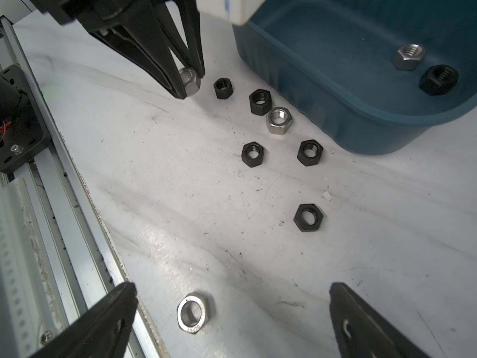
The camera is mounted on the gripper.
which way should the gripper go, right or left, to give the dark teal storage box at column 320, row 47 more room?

Left.

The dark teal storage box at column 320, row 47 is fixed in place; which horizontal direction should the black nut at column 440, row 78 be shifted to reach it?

Left.

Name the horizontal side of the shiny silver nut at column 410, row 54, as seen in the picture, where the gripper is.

Left.

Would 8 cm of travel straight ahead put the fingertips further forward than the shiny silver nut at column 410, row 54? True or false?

False.

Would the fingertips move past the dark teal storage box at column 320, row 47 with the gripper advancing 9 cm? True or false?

False.

